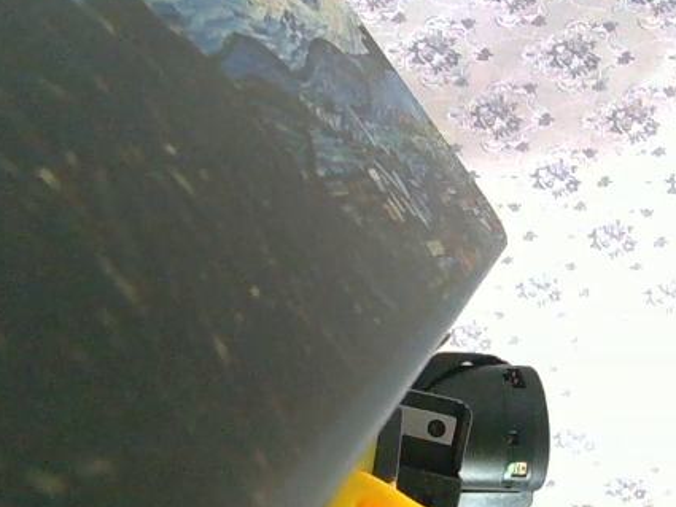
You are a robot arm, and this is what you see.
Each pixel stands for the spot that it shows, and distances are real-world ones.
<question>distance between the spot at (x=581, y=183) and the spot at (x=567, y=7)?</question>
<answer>16.7 cm</answer>
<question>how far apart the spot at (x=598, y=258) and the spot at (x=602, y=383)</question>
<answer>14.3 cm</answer>
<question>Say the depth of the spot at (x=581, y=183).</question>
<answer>65.1 cm</answer>
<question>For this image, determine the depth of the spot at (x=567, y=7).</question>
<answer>61.2 cm</answer>
